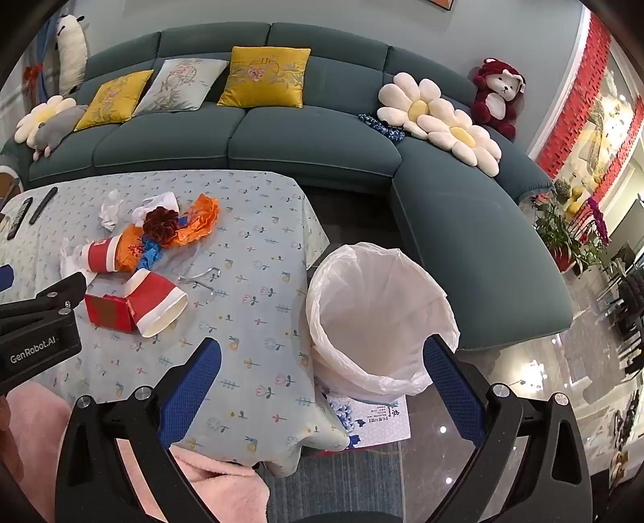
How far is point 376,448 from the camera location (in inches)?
23.95

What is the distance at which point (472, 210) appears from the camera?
0.733 meters

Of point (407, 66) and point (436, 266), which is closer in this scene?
point (436, 266)

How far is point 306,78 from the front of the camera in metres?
1.040

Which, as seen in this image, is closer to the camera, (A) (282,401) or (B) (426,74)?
(A) (282,401)

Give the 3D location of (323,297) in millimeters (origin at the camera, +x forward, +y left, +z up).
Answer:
(453, 1, -48)

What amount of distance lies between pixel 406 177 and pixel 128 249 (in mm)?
911

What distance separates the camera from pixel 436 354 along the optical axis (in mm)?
95

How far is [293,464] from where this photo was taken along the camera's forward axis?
30.9 cm

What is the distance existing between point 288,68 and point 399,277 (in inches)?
45.39

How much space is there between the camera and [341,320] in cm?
54.1

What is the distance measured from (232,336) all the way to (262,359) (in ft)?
0.172

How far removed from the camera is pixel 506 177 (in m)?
1.057

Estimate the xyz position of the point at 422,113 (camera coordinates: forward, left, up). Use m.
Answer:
(1.148, -0.565, 0.903)

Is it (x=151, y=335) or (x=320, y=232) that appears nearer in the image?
(x=151, y=335)

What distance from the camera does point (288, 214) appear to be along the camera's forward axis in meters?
0.487

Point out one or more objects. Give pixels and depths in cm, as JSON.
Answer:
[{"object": "white bag", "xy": [378, 317], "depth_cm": 53.7}]

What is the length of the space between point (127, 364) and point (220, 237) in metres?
0.267
